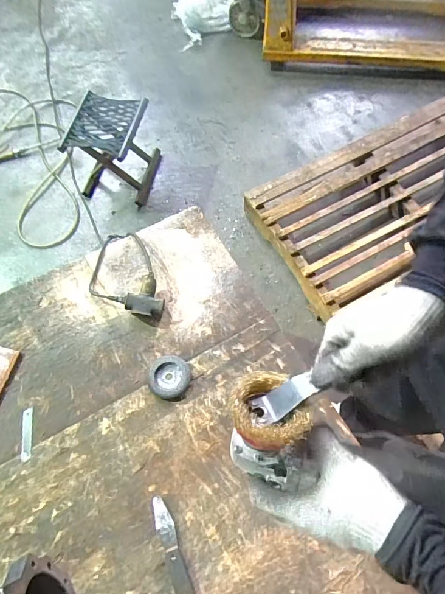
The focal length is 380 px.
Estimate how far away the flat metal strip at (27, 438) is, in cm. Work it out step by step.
Endpoints: (28, 407), (25, 462)
True size ≈ 10.7 cm
Apparent size = √((28 - 25)² + (462 - 407)²) = 55 px
Distance = focal length × true size / apparent size = 380 × 10.7 / 55 = 73.9 cm
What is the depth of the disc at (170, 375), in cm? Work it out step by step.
Endpoints: (170, 355), (170, 400)
True size ≈ 9.5 cm
Apparent size = 400 - 355 = 45 px
Distance = focal length × true size / apparent size = 380 × 9.5 / 45 = 80.2 cm
